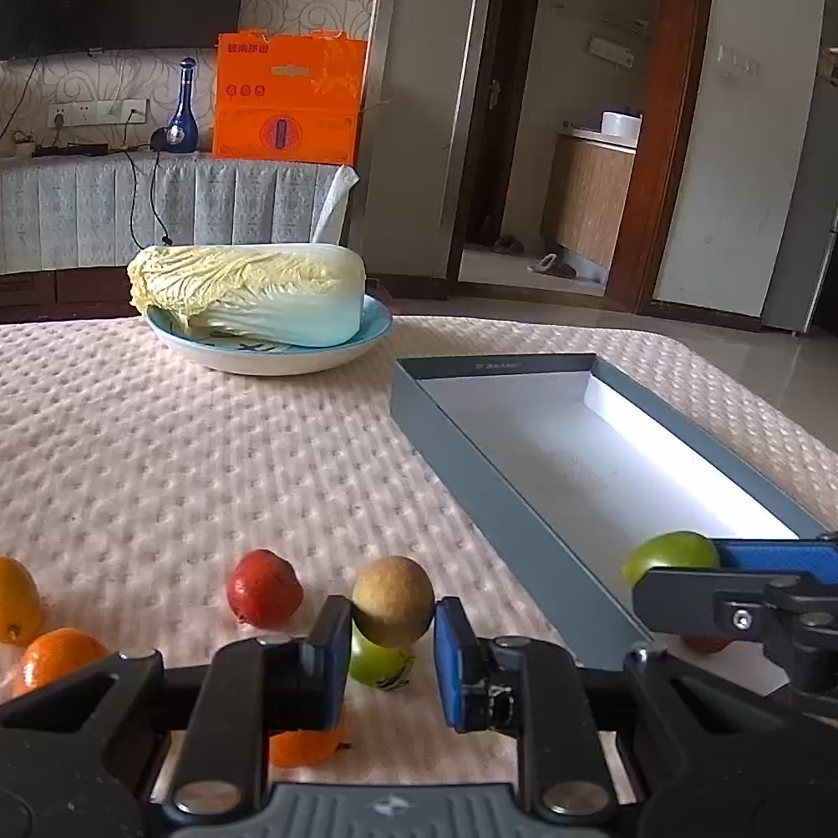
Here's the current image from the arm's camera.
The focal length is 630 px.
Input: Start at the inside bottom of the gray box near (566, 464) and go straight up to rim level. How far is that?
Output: 39 millimetres
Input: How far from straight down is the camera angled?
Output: 63 degrees
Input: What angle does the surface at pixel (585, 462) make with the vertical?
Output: 90 degrees
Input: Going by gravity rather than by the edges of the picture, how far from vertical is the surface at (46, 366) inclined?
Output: 90 degrees
